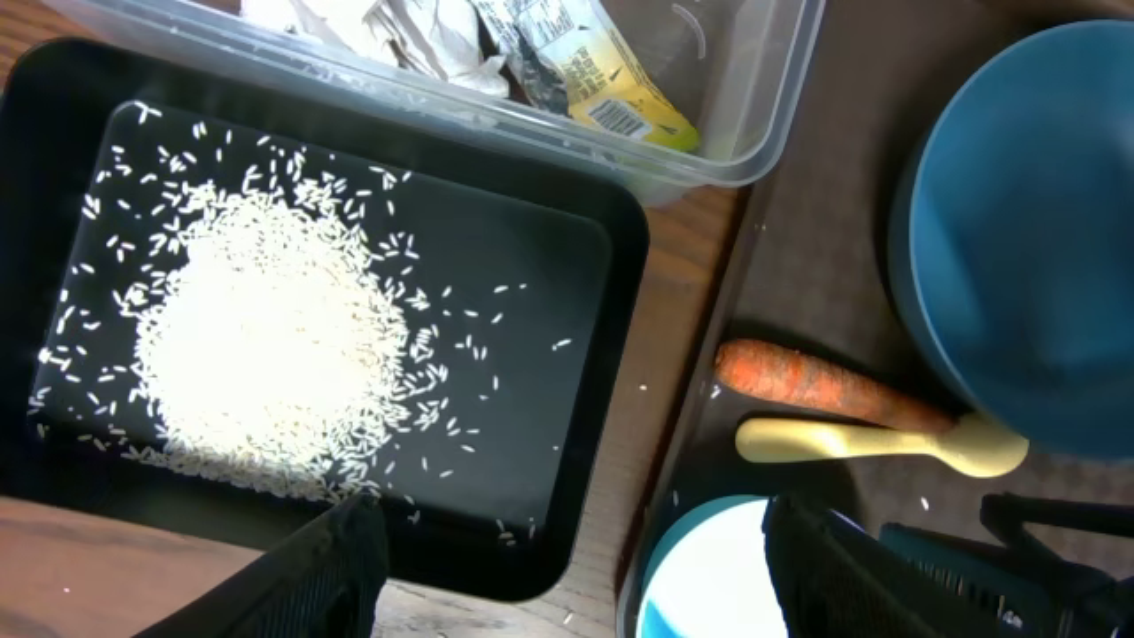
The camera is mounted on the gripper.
- is the carrot located at (766, 371) thinner than 1 cm across
- Nope
